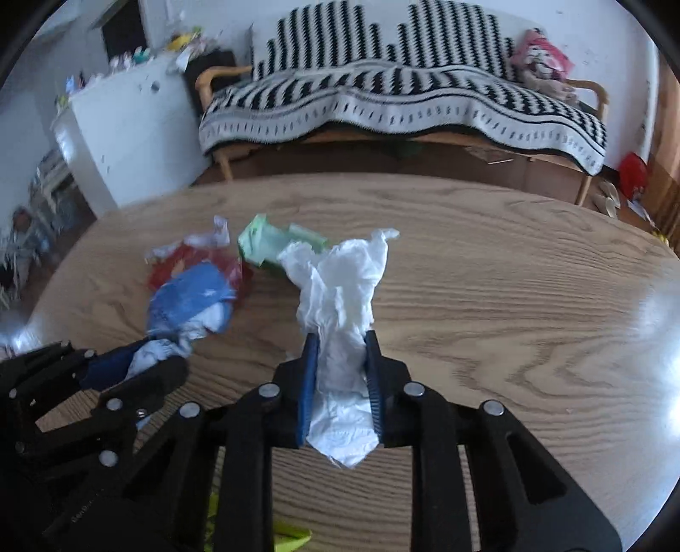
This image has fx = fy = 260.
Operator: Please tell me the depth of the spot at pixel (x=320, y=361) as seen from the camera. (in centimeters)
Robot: Approximately 11.2 cm.
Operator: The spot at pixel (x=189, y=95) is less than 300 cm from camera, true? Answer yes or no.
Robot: Yes.
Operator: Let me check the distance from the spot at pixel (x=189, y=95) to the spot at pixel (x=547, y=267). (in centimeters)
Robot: About 181.3 cm apart.
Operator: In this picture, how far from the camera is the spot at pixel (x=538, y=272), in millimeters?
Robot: Approximately 163 mm.
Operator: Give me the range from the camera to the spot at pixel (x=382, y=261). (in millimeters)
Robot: Looks like 139 mm.
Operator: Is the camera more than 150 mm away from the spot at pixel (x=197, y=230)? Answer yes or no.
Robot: Yes.
